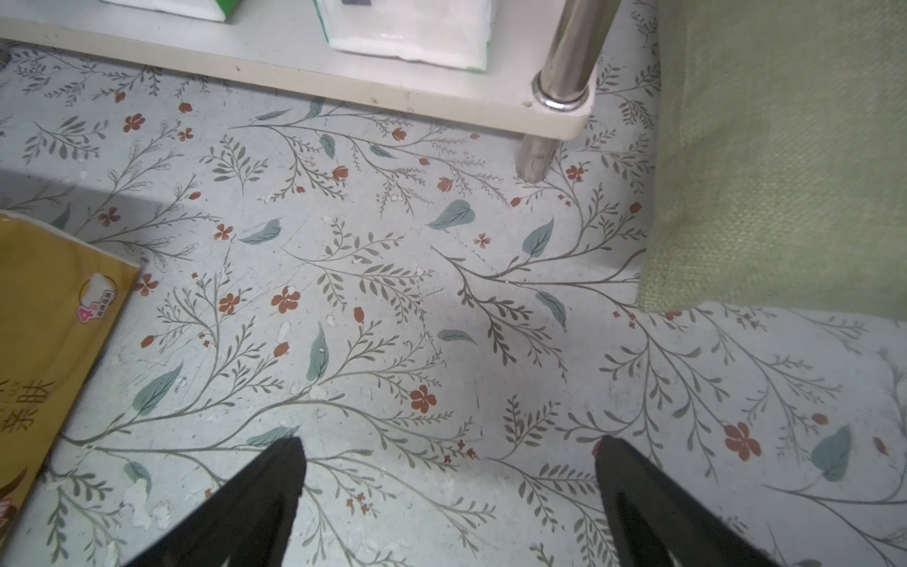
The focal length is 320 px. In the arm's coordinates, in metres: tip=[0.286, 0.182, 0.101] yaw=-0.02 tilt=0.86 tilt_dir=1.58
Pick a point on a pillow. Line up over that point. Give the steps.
Pillow: at (779, 227)
Going straight down, the gripper lands at: (455, 441)
Offset right in the picture ≈ 0.124 m
Offset up in the picture ≈ 0.074 m
Picture right, in the arm's axes = (cos(yaw), sin(yaw)) = (cos(-0.02), sin(-0.02)) = (1.000, -0.020)
Picture up, in the arm's axes = (-sin(yaw), cos(yaw)) = (0.020, 1.000)
Move = offset right × picture right + offset up × picture up = 0.124 × (1.000, -0.020) + 0.074 × (0.020, 1.000) = (0.125, 0.072) m
New position = tip + move = (0.286, 0.182) + (0.125, 0.072) = (0.411, 0.254) m
Length of the move = √(0.125² + 0.072²) = 0.144 m
Lined up to begin with (within 0.02 m)? 0.144 ≥ 0.02, so no
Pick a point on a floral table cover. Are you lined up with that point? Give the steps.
Floral table cover: at (382, 302)
Going straight down, the gripper lands at: (455, 441)
Offset right in the picture ≈ -0.048 m
Offset up in the picture ≈ 0.076 m
Picture right, in the arm's axes = (cos(yaw), sin(yaw)) = (cos(-0.02), sin(-0.02)) = (1.000, -0.020)
Picture up, in the arm's axes = (-sin(yaw), cos(yaw)) = (0.020, 1.000)
Move = offset right × picture right + offset up × picture up = -0.048 × (1.000, -0.020) + 0.076 × (0.020, 1.000) = (-0.046, 0.077) m
New position = tip + move = (0.286, 0.182) + (-0.046, 0.077) = (0.240, 0.259) m
Length of the move = √((-0.046)² + 0.077²) = 0.090 m
Lined up (within 0.02 m)? 0.090 ≥ 0.02, so no
